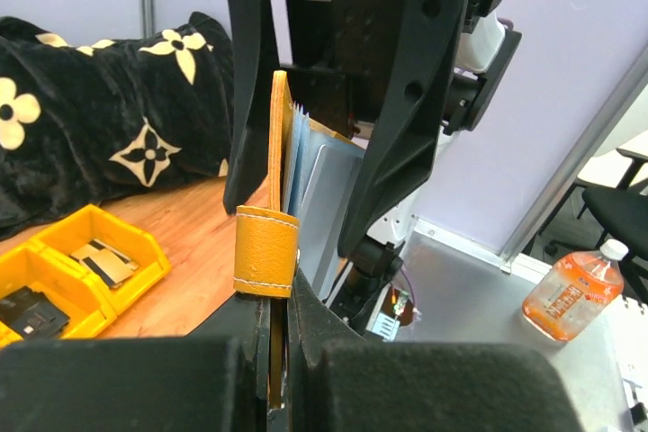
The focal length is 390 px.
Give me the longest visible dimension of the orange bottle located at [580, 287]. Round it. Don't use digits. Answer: Twenty centimetres
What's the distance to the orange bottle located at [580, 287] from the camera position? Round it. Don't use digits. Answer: Sixty-three centimetres
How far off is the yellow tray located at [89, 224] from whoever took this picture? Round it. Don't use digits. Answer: Sixty-eight centimetres
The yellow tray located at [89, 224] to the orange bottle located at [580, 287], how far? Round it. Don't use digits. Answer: Eighty-four centimetres
